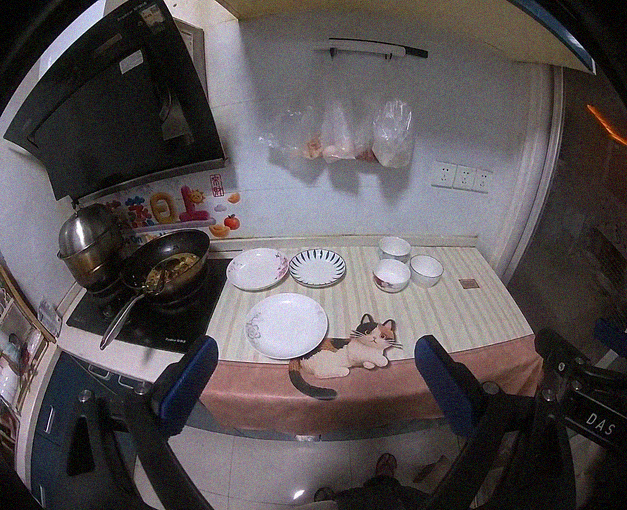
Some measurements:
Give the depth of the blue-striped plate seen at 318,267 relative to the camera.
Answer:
Its depth is about 30.9 inches.
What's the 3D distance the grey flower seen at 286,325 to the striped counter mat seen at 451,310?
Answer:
It's about 18.5 inches.
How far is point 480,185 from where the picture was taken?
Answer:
Roughly 27.8 inches.
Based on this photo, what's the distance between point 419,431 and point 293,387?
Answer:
Looks like 37.0 inches.
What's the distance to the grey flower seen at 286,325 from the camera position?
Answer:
Roughly 23.8 inches.
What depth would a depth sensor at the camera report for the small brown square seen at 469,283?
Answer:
The camera is 27.5 inches from the small brown square seen at 469,283.
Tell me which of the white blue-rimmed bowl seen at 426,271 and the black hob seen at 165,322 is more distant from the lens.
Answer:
The white blue-rimmed bowl lies farther out.
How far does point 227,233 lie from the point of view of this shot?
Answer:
Somewhere near 33.4 inches.
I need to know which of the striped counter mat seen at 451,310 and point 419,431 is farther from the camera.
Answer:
It's point 419,431.
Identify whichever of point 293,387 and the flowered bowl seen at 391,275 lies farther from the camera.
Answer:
Farther: the flowered bowl seen at 391,275
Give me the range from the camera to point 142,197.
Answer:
Maybe 28.5 inches.
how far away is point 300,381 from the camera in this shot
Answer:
About 18.9 inches.
